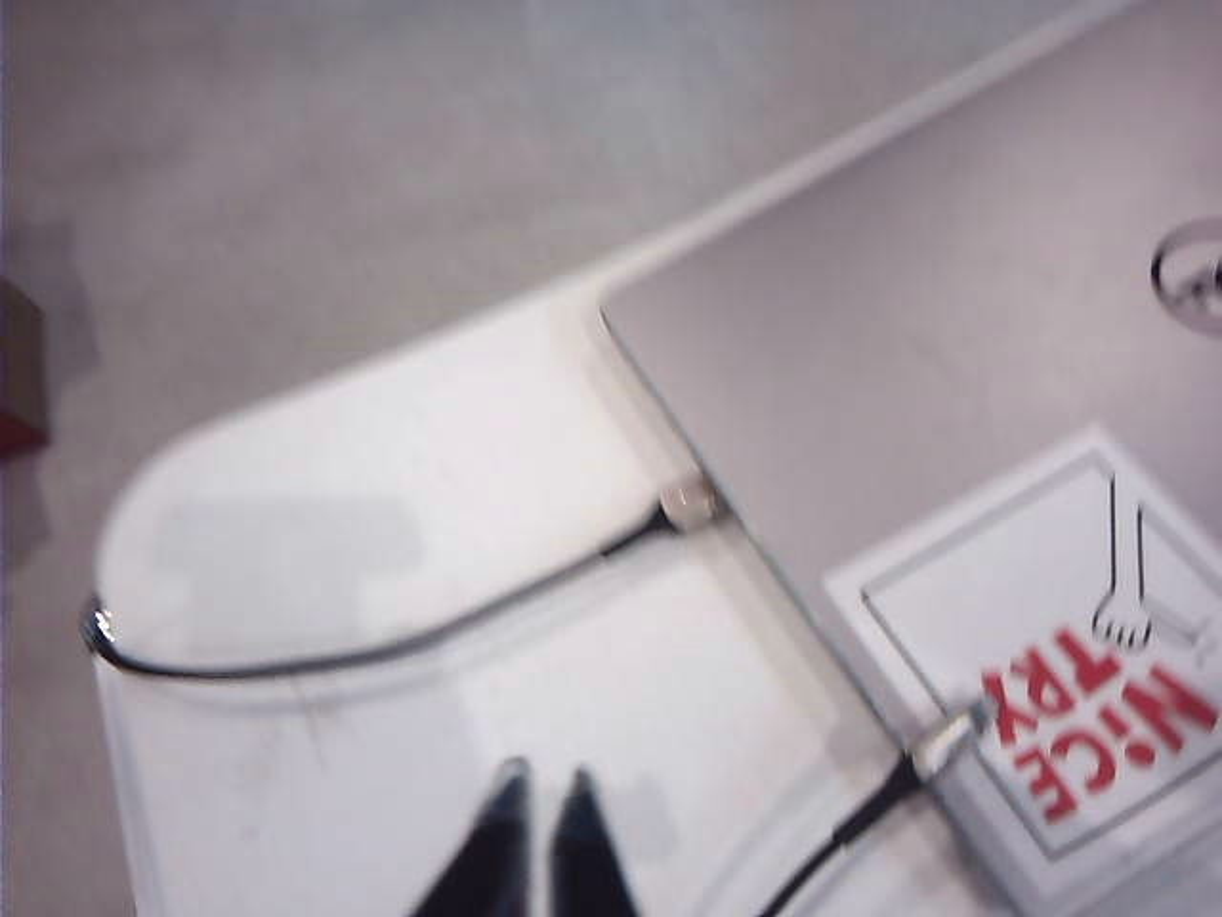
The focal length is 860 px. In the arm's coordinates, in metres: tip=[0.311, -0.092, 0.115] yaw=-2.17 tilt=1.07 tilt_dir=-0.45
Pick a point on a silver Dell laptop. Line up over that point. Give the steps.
Silver Dell laptop: at (940, 371)
Where the gripper would land: (730, 913)
Offset right in the picture ≈ 0.071 m
Offset up in the picture ≈ 0.148 m
Picture right, in the arm's axes = (cos(yaw), sin(yaw)) = (cos(-2.17), sin(-2.17)) = (-0.564, -0.826)
Picture up, in the arm's axes = (-sin(yaw), cos(yaw)) = (0.826, -0.564)
Move = offset right * picture right + offset up * picture up = 0.071 * (-0.564, -0.826) + 0.148 * (0.826, -0.564) = (0.082, -0.142) m
Goal = tip + move = (0.311, -0.092) + (0.082, -0.142) = (0.393, -0.234) m
Distance to move = sqrt(0.082^2 + (-0.142)^2) = 0.164 m
Already lined up (within 0.02 m)? 0.164 >= 0.02, so no
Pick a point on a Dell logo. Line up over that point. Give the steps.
Dell logo: at (1186, 268)
Where the gripper would land: (730, 913)
Offset right in the picture ≈ 0.148 m
Offset up in the picture ≈ 0.177 m
Picture right, in the arm's axes = (cos(yaw), sin(yaw)) = (cos(-2.17), sin(-2.17)) = (-0.564, -0.826)
Picture up, in the arm's axes = (-sin(yaw), cos(yaw)) = (0.826, -0.564)
Move = offset right * picture right + offset up * picture up = 0.148 * (-0.564, -0.826) + 0.177 * (0.826, -0.564) = (0.063, -0.222) m
Goal = tip + move = (0.311, -0.092) + (0.063, -0.222) = (0.374, -0.314) m
Distance to move = sqrt(0.063^2 + (-0.222)^2) = 0.231 m
Already lined up (within 0.02 m)? 0.231 >= 0.02, so no
